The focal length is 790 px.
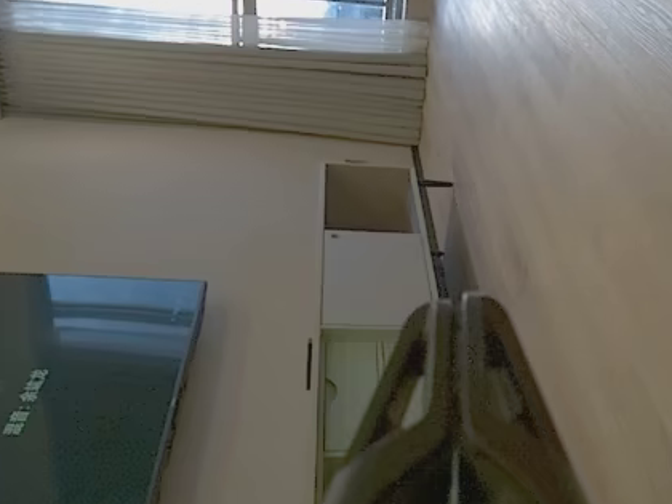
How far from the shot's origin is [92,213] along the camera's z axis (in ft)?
10.685

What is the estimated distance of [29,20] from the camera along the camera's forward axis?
381.8cm

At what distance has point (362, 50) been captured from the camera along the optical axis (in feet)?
12.287

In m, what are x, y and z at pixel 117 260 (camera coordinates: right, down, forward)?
(-0.766, 0.026, 2.982)

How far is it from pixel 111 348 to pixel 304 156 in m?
1.554

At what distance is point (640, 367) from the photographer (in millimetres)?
1192

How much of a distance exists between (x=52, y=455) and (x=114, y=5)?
2.500 m

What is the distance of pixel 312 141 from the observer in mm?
3868

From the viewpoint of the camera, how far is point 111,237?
311.3 centimetres

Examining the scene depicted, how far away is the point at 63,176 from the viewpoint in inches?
137.91

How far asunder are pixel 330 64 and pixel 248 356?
5.769ft

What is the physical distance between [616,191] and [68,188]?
2.650 meters

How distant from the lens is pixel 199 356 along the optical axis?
2.546m

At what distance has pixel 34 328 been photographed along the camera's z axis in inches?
99.88

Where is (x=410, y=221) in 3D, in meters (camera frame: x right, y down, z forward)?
(0.248, -0.097, 2.612)

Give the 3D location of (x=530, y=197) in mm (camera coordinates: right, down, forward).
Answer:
(471, -128, 1875)
